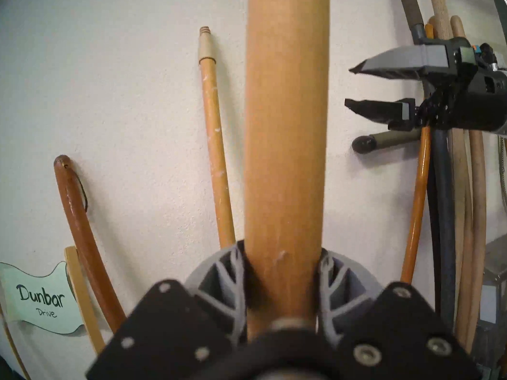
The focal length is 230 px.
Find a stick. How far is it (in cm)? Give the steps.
Pixel: (287, 69)
Endpoints: (245, 140), (325, 141)
Size in the image = √((325 − 245)² + (141 − 140)²) = 80 px
Actual size ≈ 3.3 cm
Depth = focal length × actual size / size in the image = 230 × 3.3 / 80 = 9.5 cm
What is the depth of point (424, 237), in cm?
57.8
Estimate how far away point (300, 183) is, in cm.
9.5
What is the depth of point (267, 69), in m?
0.087
